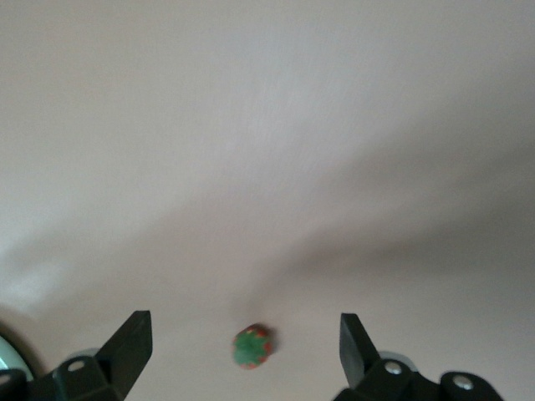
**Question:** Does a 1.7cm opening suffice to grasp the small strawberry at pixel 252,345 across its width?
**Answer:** no

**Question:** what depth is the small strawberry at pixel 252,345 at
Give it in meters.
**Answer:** 0.27m

